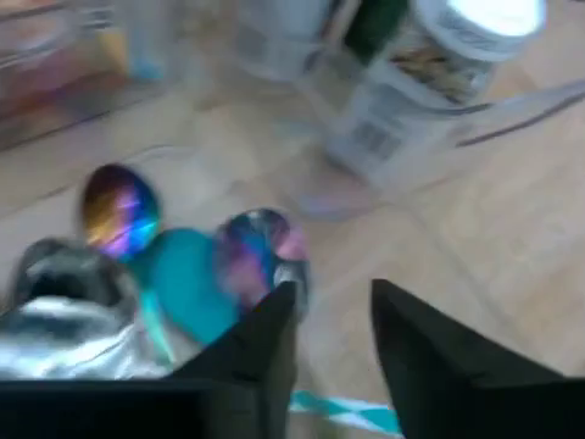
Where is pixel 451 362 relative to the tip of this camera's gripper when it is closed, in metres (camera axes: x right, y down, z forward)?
(0.015, 0.002, -0.048)

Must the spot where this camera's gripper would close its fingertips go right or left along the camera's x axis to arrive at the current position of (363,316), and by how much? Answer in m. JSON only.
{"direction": "right", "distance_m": 0.025}

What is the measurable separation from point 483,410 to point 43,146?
0.670 ft

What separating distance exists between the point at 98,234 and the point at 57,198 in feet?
0.107

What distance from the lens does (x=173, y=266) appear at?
0.167 m

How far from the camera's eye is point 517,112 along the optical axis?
0.941ft

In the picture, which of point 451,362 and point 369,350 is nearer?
point 451,362

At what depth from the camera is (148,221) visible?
0.173m

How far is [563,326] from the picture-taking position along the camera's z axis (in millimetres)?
225

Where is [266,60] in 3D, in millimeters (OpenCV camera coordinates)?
(-13, -82, 203)

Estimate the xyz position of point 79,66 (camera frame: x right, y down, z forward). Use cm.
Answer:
(-9.4, -6.8, 17.4)

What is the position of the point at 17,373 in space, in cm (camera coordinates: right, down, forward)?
(-9.4, 5.3, 13.4)

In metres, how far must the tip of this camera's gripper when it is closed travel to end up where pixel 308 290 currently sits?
0.085

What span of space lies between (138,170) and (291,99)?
0.098 meters

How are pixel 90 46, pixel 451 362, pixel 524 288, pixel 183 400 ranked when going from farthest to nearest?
pixel 524 288 → pixel 90 46 → pixel 451 362 → pixel 183 400

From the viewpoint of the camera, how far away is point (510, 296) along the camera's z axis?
0.223m

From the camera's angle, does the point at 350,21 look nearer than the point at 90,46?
No

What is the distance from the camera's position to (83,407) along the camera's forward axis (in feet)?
0.117

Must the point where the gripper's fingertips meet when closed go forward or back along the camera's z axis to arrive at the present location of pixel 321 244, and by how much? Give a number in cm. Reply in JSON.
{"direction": "forward", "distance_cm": 9.5}

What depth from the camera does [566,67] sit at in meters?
0.324

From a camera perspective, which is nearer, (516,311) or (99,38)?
(99,38)

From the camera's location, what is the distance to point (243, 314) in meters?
0.165

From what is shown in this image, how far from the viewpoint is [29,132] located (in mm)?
184

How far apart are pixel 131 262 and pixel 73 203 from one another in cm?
4.5

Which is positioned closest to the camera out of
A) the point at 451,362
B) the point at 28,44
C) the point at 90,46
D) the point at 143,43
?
the point at 451,362

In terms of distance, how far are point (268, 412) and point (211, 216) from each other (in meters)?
0.139

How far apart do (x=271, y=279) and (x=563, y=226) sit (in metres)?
0.209
